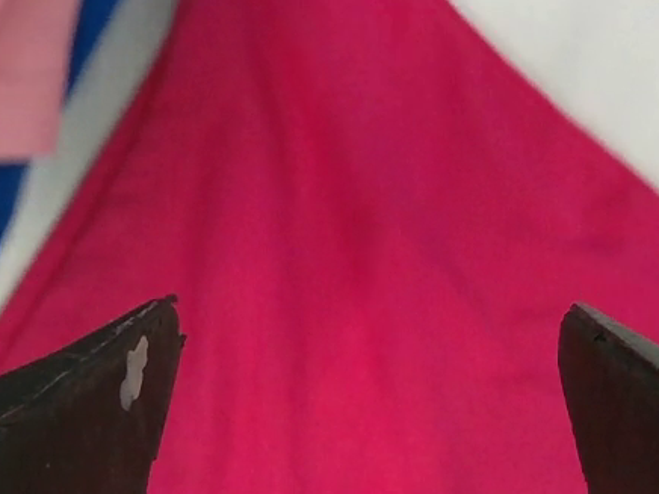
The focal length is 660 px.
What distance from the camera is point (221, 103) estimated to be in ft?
0.765

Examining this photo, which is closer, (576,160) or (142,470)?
(142,470)

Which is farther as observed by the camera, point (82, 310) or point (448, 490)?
point (448, 490)

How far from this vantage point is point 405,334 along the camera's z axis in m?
0.264

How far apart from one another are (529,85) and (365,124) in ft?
0.227

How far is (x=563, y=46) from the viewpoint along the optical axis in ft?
0.837

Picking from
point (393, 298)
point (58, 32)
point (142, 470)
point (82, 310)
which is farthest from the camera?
point (393, 298)

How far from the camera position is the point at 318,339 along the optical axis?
25.7 centimetres

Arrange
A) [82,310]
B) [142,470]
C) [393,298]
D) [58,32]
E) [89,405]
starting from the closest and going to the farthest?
[89,405] → [142,470] → [58,32] → [82,310] → [393,298]

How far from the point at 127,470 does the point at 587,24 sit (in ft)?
0.766

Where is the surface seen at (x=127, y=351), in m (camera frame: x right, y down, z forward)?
(-0.037, 0.019, 0.121)

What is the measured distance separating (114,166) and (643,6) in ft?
0.712

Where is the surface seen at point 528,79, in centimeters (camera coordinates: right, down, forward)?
(7.9, -6.7, 25.4)

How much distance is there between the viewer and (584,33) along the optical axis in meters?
0.256

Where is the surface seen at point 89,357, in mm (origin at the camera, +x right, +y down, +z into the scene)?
(-40, 18, 111)

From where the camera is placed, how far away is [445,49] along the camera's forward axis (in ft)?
0.799

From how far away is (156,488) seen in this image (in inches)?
10.09

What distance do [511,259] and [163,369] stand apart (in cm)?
16.7

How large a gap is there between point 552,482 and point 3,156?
0.253 metres

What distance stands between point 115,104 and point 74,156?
2.3cm

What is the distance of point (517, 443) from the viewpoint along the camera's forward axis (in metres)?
0.282

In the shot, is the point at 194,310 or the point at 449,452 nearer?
the point at 194,310

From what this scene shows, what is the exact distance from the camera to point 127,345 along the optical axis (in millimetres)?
121
